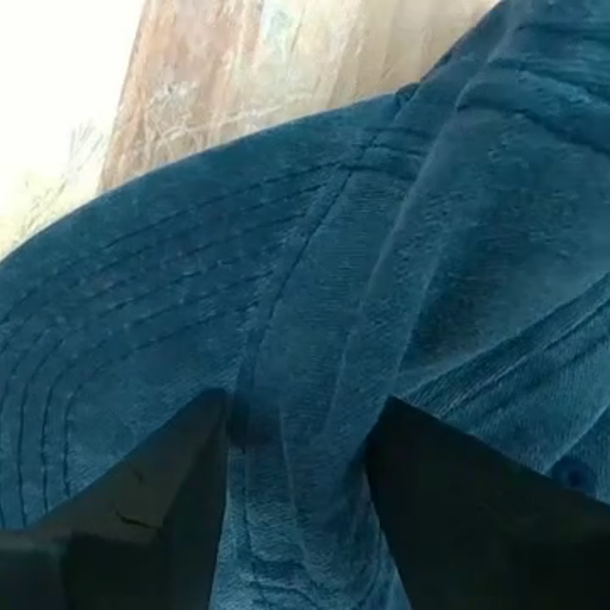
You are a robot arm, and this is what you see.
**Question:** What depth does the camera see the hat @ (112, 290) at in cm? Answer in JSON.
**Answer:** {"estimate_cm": 11.4}

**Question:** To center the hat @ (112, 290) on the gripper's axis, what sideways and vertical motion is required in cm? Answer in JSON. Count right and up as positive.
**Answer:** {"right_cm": -3.6, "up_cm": 2.0}

